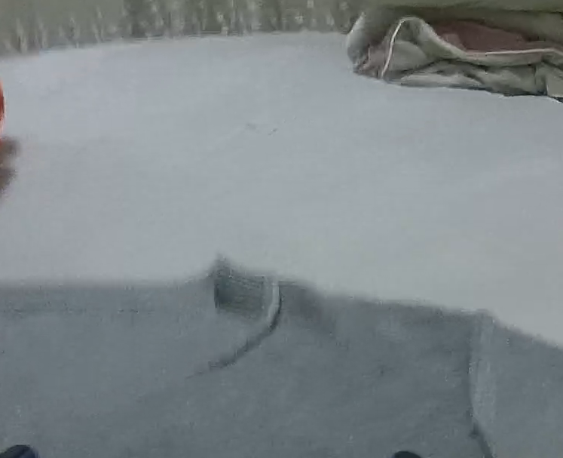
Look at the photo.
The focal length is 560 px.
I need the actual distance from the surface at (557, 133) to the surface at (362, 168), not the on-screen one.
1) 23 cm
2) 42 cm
1

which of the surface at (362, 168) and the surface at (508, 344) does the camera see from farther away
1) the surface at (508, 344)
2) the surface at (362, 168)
2

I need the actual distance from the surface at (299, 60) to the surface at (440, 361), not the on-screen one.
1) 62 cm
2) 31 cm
1

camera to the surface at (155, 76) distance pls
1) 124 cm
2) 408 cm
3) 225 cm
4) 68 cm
4

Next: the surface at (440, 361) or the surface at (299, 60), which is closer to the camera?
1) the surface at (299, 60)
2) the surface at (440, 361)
2

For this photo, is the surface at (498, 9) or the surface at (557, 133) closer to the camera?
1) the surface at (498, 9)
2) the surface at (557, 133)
2

